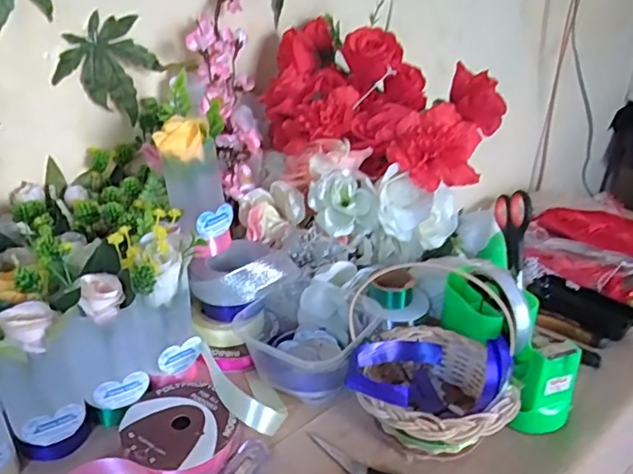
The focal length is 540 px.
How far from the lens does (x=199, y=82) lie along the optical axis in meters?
0.609

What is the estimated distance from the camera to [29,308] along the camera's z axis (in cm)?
41.4

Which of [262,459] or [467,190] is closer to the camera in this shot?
[262,459]

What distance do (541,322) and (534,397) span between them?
0.169 metres

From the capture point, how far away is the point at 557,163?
135.8 cm

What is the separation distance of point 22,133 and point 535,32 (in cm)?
101.9

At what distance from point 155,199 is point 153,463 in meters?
0.252

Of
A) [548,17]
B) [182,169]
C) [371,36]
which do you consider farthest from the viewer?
[548,17]

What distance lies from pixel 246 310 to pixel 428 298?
0.196 meters

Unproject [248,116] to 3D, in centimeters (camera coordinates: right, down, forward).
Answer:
(-8.1, -14.3, 64.4)

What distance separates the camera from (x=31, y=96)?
540 mm

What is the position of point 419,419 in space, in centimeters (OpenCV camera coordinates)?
(7.7, 13.6, 40.2)

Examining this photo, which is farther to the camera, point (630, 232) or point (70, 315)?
point (630, 232)

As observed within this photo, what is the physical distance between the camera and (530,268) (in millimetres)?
881

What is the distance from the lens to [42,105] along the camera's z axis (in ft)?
1.799

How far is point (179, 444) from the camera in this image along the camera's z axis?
0.427 metres

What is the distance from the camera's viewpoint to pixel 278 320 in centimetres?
57.7

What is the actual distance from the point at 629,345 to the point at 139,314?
0.480 meters

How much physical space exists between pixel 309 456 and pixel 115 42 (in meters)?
0.447

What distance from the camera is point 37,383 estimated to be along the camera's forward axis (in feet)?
1.420

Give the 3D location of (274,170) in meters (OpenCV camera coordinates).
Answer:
(-0.050, -0.079, 0.645)

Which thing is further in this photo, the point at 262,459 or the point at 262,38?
the point at 262,38

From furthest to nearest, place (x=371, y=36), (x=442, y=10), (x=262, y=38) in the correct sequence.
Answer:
(x=442, y=10) → (x=262, y=38) → (x=371, y=36)
